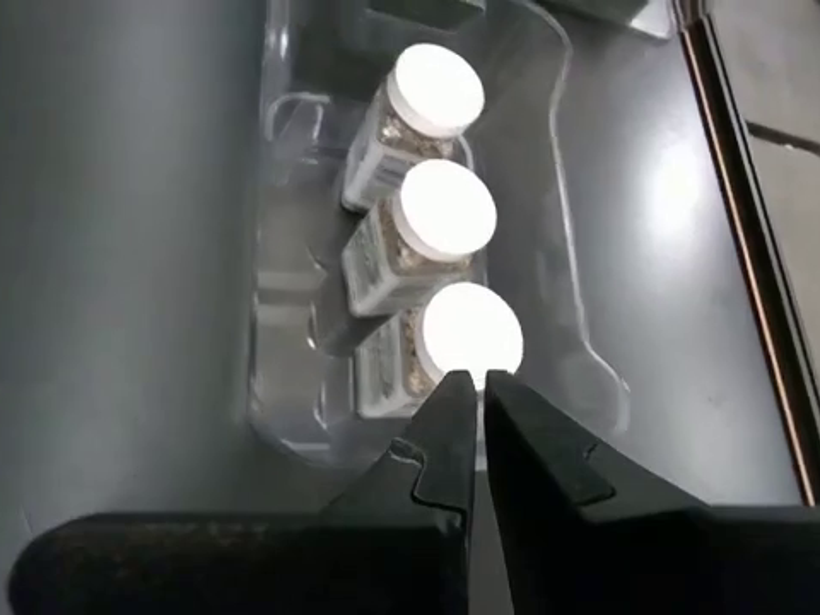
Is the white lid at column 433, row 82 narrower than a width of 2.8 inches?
Yes.

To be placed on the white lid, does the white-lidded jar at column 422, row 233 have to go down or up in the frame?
up

